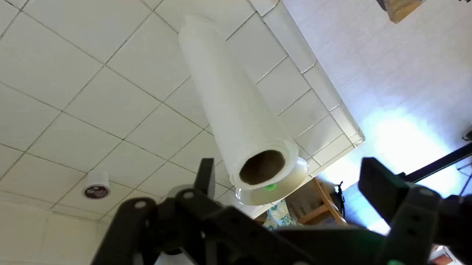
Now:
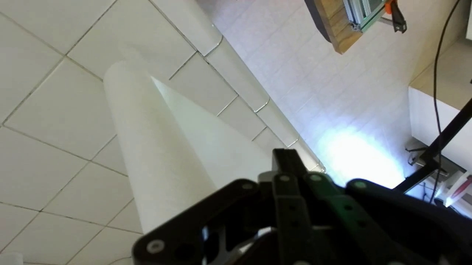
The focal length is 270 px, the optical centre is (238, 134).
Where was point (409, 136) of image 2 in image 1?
[468, 124]
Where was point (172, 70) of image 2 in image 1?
[234, 28]
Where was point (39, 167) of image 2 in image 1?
[126, 102]
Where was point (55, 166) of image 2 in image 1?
[137, 103]
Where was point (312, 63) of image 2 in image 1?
[366, 36]
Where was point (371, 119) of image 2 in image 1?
[426, 101]
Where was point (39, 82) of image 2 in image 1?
[133, 32]
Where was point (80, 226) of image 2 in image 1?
[149, 157]
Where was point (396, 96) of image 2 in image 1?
[459, 77]
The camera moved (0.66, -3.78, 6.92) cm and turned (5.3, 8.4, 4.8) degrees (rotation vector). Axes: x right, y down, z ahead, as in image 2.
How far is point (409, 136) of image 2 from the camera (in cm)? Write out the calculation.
In image 1: (468, 124)
Lens distortion: small
Corrected for the turn = (468, 124) rotated by (-5.3, -8.4, -4.8) degrees = (406, 133)
Disparity in x = 406 − 409 = -3 px, too small to triangulate
Estimated depth ≈ 324.3 cm
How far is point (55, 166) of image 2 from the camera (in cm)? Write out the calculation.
In image 1: (137, 103)
Lens distortion: small
Corrected for the turn = (137, 103) rotated by (-5.3, -8.4, -4.8) degrees = (88, 138)
Disparity in x = 88 − 55 = 33 px
Pixels from centre = 88 − 238 = -150 px
Depth = (focal length × move right − pixels from centre × move ahead) / disparity = (270 × 0.66 − (-150) × 6.92) / 33 = (178.2 − (-1038)) / 33 = 1216.2 / 33 = 36.9 cm
